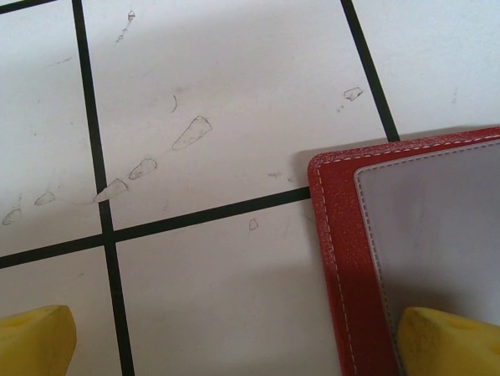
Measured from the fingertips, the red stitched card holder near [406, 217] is 0.060 meters away.
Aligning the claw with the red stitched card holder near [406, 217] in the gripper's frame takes 0.051 meters to the right and 0.024 meters up.
